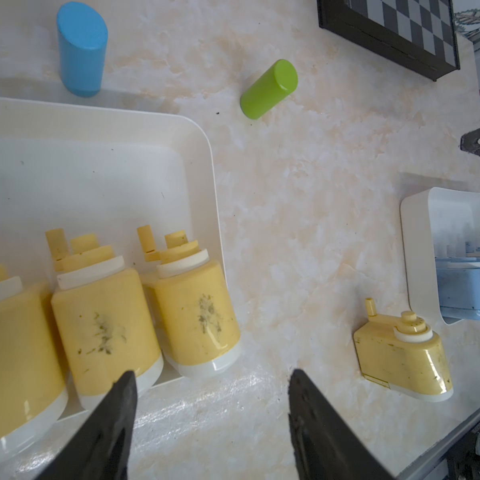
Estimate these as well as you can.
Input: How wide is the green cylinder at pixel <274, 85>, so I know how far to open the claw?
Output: 1.1 in
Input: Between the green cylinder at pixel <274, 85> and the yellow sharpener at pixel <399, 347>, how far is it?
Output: 11.4 in
